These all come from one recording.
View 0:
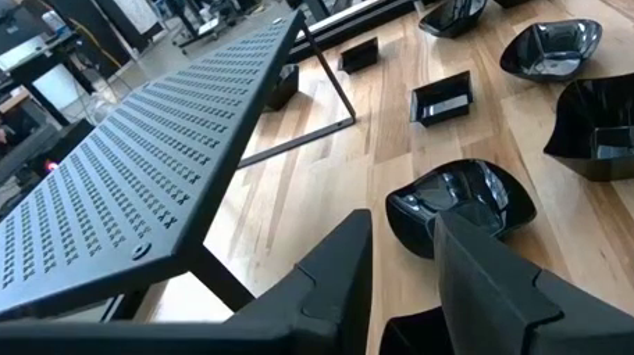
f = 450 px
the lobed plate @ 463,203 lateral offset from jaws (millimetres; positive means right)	51
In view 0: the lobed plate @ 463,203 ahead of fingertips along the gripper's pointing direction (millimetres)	173
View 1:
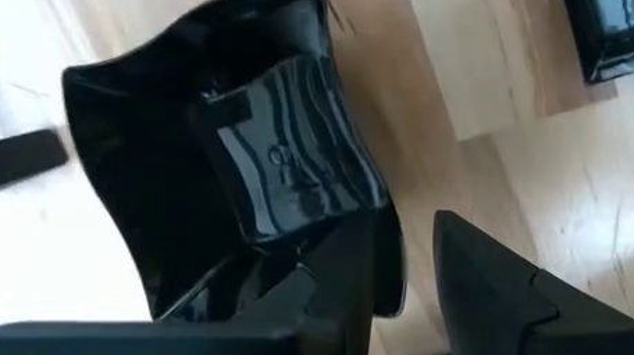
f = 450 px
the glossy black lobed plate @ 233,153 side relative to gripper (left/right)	left
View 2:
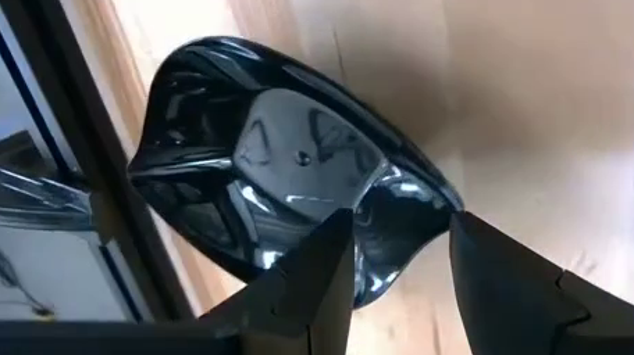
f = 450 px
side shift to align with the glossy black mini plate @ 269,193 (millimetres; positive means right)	-38
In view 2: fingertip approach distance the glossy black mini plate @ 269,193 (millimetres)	20
